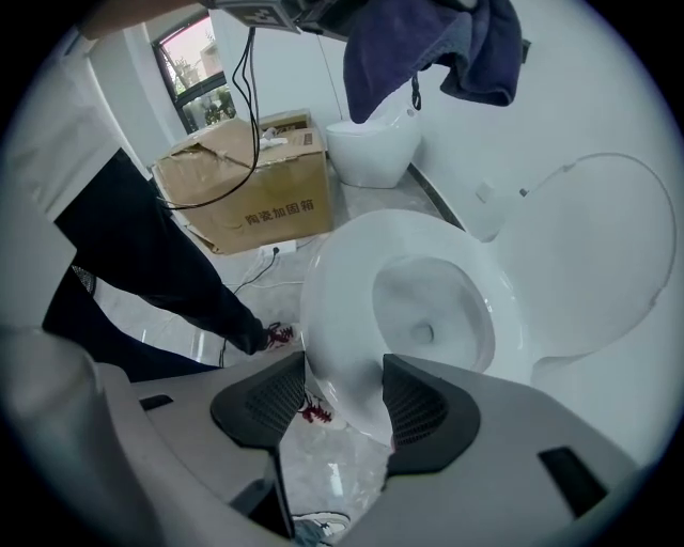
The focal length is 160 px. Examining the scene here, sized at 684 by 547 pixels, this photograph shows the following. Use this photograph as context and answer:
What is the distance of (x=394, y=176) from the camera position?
105.8cm

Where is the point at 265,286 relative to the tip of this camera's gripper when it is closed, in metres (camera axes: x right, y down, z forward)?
(-0.387, 0.007, 0.651)

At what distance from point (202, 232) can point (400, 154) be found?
4.196 feet

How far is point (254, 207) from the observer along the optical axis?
0.674m

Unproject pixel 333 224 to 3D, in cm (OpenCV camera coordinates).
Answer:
(-6.5, -30.8, 96.9)

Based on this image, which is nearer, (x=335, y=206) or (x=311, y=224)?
(x=311, y=224)

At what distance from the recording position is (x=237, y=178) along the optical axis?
0.540 metres

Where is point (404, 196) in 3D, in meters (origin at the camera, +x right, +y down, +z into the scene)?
(0.460, -0.606, 1.128)

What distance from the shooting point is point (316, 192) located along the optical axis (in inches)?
27.35

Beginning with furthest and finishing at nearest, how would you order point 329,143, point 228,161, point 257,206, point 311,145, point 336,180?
1. point 336,180
2. point 329,143
3. point 257,206
4. point 311,145
5. point 228,161

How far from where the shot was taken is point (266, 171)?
555mm

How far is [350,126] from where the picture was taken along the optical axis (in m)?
0.841

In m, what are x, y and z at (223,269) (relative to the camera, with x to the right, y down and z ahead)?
(-0.707, -0.030, 0.820)

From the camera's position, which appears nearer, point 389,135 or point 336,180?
point 389,135

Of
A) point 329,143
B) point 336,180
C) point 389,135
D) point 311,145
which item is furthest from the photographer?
point 336,180

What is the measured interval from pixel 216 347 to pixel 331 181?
4.529ft

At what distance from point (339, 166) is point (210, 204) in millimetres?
897

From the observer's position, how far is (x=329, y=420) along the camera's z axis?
44.0cm

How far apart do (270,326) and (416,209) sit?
113.4 centimetres

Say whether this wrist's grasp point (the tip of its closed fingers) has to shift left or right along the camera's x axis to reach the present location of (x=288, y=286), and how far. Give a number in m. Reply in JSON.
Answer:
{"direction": "left", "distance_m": 0.266}

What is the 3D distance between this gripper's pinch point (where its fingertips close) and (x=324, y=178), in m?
0.722

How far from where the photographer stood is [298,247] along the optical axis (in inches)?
34.51

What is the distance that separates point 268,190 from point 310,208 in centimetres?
21.5

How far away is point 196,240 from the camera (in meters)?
0.863

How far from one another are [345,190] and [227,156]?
85.6cm

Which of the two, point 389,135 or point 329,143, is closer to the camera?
point 389,135

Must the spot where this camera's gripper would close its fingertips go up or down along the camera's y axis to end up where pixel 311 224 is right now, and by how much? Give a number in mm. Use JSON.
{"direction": "up", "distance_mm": 324}
